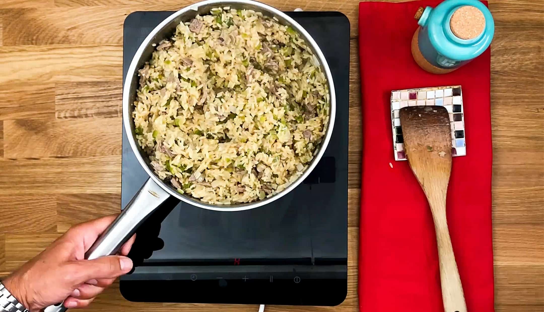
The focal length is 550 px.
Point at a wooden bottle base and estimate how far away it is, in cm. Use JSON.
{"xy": [422, 59], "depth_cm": 69.9}
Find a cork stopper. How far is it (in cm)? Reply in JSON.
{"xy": [467, 22], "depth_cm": 63.1}
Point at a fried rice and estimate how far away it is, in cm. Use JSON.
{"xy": [230, 107], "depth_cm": 61.2}
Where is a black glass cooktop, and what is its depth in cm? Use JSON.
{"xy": [259, 234], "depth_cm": 70.6}
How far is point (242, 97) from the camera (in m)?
0.615
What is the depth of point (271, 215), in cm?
70.5
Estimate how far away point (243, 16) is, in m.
0.618
